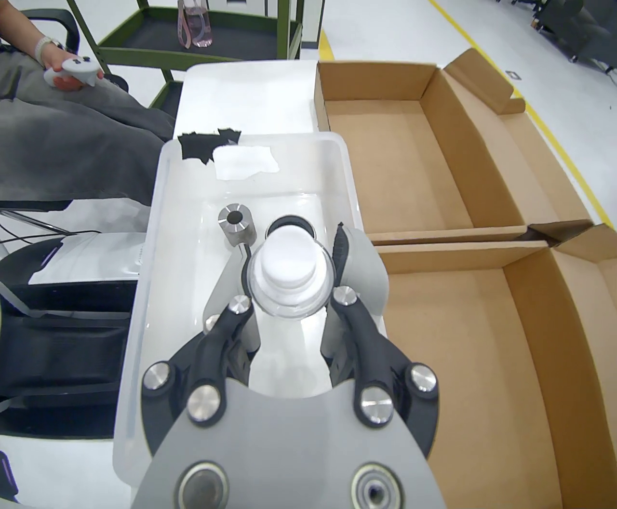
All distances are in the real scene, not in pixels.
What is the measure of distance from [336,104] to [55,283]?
708mm

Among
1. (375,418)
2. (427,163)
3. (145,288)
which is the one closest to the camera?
(375,418)

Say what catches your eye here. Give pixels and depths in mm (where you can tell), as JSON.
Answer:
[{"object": "clear bin", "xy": [159, 203]}, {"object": "metal cylinder", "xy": [236, 221], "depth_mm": 274}]

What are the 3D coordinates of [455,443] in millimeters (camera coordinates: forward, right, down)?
(219, 161, 208)

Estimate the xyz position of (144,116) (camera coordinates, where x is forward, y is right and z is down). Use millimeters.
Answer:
(499, -351, -285)

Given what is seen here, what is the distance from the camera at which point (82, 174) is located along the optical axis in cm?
44.0

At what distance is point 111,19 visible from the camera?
1.633 m

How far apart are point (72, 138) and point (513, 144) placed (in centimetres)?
83.1

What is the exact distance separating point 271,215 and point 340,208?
0.108 metres

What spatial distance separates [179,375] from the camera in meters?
0.071

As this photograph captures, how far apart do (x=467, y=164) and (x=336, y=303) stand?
36.7 cm

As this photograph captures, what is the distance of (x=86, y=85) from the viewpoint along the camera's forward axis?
44.9cm

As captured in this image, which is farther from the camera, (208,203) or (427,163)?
(427,163)

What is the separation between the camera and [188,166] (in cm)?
26.9

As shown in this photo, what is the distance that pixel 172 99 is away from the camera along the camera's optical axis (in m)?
1.045

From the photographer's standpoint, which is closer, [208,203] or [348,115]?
[208,203]

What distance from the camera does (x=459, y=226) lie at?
32.2cm

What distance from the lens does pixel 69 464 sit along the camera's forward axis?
1.160 feet
